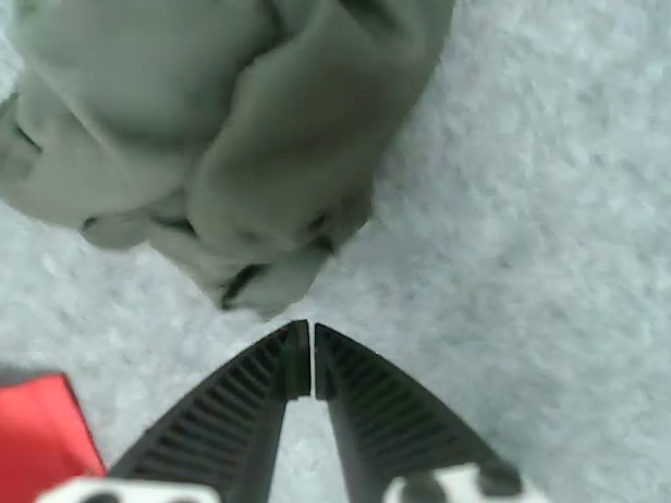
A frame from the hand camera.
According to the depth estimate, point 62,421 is 208 millimeters from the camera.
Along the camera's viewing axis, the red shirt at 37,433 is 204 millimeters out.
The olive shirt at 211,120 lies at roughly 146 millimeters from the camera.
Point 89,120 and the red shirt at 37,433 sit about 141 millimeters from each other.
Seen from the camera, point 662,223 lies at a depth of 176 millimeters.
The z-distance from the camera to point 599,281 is 181 millimeters.
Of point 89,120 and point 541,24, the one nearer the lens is point 89,120.
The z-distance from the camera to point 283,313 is 195 millimeters.
